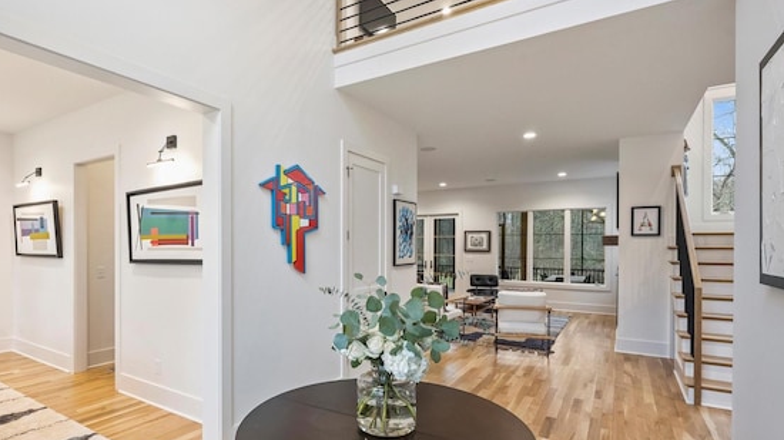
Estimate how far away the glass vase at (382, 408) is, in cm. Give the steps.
Edges: (386, 373), (386, 438)
Physical size ≈ 21.4 cm
Size in the image = 438 - 373 = 65 px
Focal length ≈ 420 px
Distance from the camera = focal length * physical size / size in the image = 420 * 21.4 / 65 = 138.3 cm
